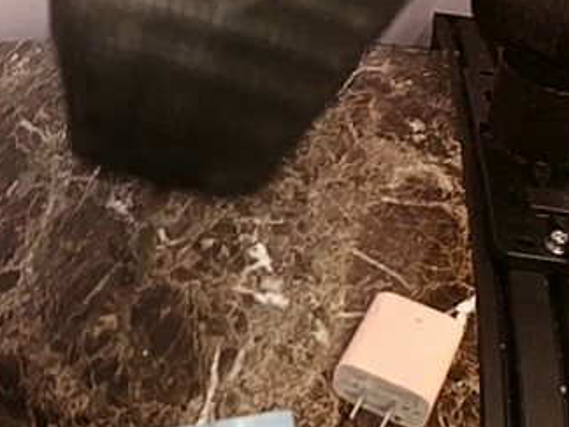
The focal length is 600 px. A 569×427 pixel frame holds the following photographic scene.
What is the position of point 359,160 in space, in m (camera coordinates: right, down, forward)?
(0.045, -0.032, 0.366)

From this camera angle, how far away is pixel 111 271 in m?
0.299

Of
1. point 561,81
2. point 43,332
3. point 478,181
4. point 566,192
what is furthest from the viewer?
point 478,181

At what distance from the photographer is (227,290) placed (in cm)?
28.9

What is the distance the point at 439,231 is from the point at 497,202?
3.8 cm

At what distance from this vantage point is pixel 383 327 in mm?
239

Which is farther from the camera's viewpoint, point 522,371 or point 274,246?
point 274,246

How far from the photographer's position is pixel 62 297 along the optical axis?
28.4 cm

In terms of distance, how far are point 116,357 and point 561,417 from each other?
201 mm

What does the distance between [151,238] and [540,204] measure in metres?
0.214

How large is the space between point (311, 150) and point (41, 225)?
6.65 inches

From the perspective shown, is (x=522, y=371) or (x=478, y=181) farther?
(x=478, y=181)

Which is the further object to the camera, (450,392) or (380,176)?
(380,176)

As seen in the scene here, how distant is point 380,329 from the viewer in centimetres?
23.9

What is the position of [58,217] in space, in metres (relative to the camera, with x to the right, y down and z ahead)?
(-0.129, 0.000, 0.330)

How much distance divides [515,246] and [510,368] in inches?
2.60

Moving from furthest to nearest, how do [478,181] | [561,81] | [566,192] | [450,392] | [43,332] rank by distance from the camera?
[478,181] → [566,192] → [561,81] → [43,332] → [450,392]

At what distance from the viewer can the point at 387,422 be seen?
236 millimetres

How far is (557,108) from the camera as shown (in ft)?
1.020

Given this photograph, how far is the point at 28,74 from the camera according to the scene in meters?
0.465

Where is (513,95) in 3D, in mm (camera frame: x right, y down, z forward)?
(130, -68, 323)

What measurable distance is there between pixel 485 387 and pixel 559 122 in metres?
0.158

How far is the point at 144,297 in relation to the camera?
0.285 metres
